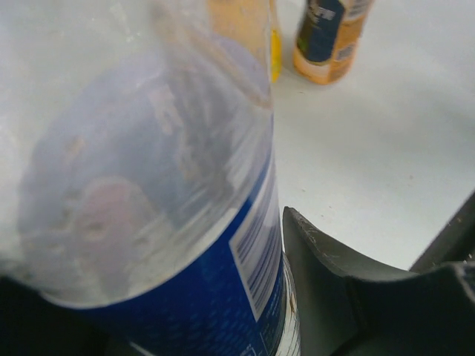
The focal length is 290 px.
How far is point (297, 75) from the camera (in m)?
0.342
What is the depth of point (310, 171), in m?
0.324
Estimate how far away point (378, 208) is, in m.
0.309
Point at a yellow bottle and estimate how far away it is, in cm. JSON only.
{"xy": [332, 24], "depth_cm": 23.5}
